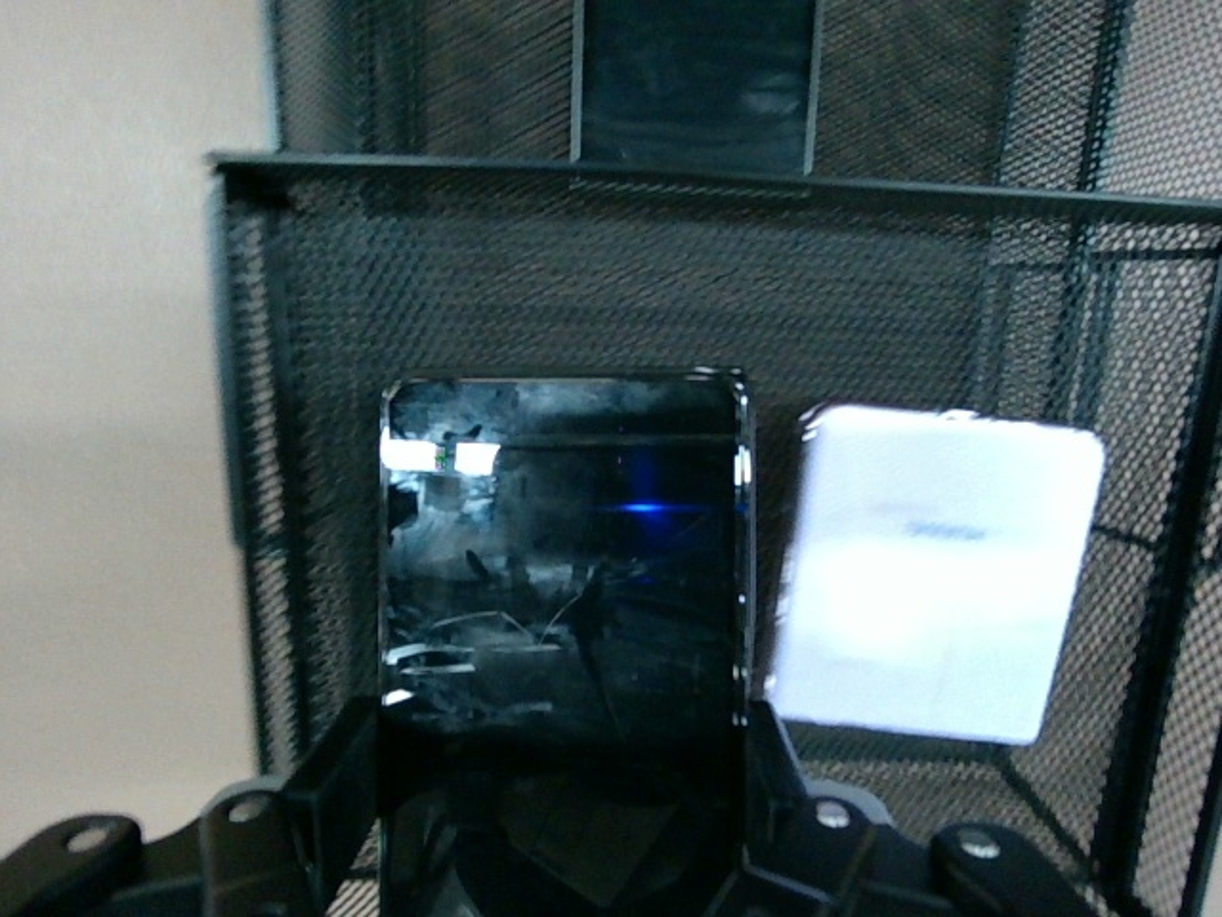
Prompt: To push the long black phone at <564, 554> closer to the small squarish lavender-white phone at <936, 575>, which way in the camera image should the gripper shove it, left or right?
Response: right

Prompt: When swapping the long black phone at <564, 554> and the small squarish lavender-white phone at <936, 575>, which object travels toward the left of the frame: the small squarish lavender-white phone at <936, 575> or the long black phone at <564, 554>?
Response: the small squarish lavender-white phone

